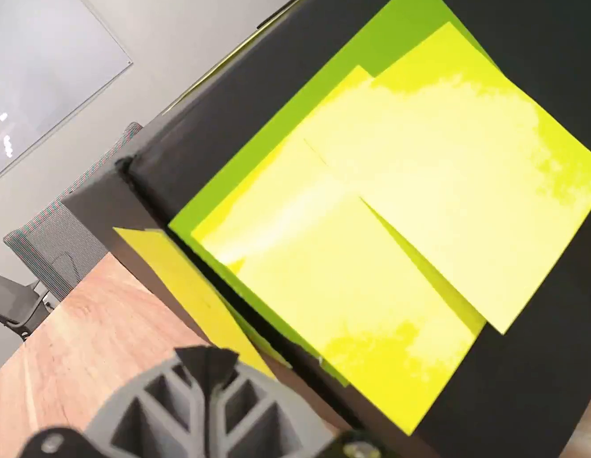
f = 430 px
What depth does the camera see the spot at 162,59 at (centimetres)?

245.1

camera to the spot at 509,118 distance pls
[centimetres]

14.5

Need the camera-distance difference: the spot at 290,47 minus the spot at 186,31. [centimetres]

-202.4

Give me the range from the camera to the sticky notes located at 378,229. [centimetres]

12.1

